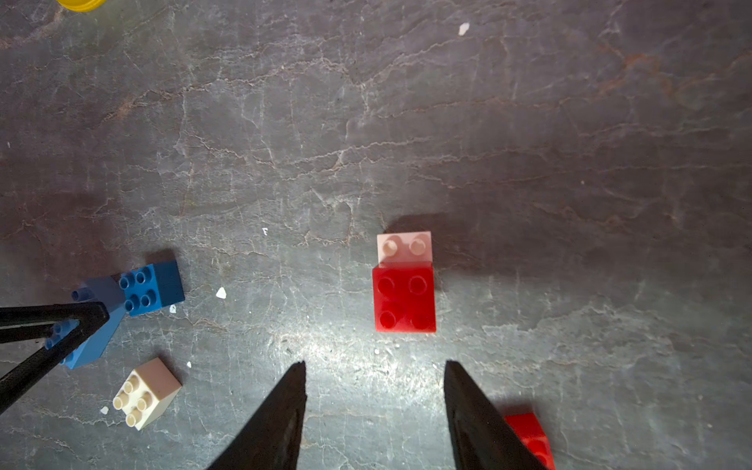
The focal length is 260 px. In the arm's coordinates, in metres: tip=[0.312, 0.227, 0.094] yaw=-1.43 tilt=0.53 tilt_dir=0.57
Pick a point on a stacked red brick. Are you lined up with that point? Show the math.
Stacked red brick: at (404, 298)
Spot straight below the gripper: (392, 337)
Gap right in the picture ≈ 0.007 m
Gap up in the picture ≈ 0.019 m
Picture right, in the arm's axes = (cos(yaw), sin(yaw)) = (cos(-1.43), sin(-1.43)) = (0.140, -0.990)
Picture up, in the arm's axes = (-sin(yaw), cos(yaw)) = (0.990, 0.140)
Move = gap right · picture right + gap up · picture up = 0.007 · (0.140, -0.990) + 0.019 · (0.990, 0.140) = (0.020, -0.004) m
Target = tip + move = (0.312, 0.227) + (0.020, -0.004) = (0.332, 0.223) m
Length of the move = √(0.020² + (-0.004)²) = 0.02040 m
Lined up (within 0.02 m)? 0.02040 ≥ 0.02, so no
